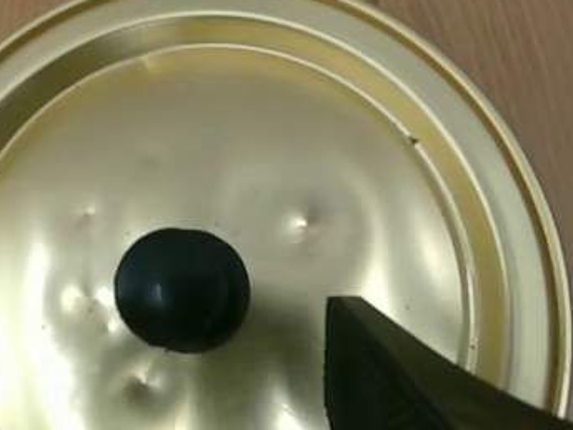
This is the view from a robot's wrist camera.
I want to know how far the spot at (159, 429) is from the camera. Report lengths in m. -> It's roughly 0.150 m from the lens.
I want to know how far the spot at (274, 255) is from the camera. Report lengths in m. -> It's roughly 0.155 m from the lens.
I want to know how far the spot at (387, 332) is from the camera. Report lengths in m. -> It's roughly 0.101 m from the lens.
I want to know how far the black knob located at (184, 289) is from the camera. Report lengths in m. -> It's roughly 0.131 m from the lens.
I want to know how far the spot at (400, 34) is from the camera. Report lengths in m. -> It's roughly 0.159 m from the lens.
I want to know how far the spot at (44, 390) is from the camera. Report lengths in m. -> It's roughly 0.154 m from the lens.
